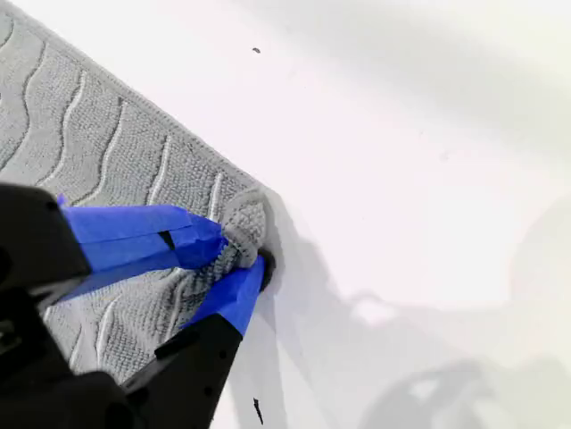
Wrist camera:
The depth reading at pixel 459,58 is 13.8 cm.
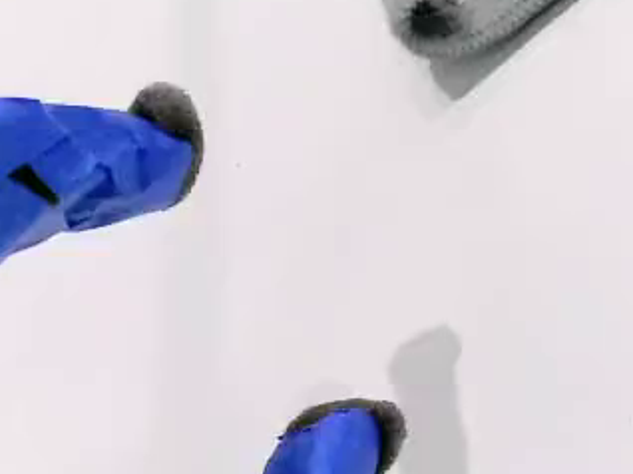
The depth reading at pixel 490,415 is 15.8 cm.
